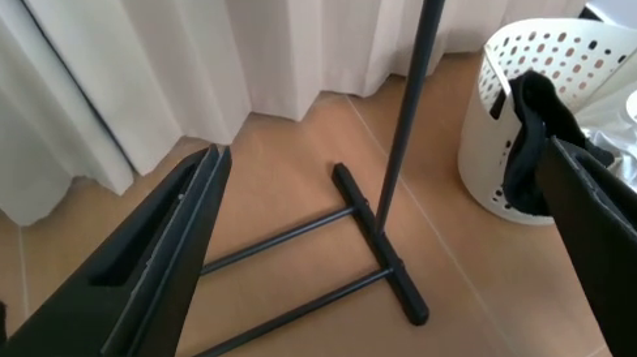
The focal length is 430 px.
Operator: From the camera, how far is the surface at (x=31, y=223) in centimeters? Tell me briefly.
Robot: Around 96.7 cm.
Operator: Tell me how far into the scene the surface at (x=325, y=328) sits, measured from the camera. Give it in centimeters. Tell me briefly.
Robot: About 86.3 cm from the camera.
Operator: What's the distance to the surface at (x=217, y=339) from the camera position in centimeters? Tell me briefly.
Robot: Close to 85.7 cm.
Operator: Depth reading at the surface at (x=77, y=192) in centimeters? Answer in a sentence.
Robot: It's about 103.8 cm away.
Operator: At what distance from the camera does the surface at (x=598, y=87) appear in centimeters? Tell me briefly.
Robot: Around 95.7 cm.
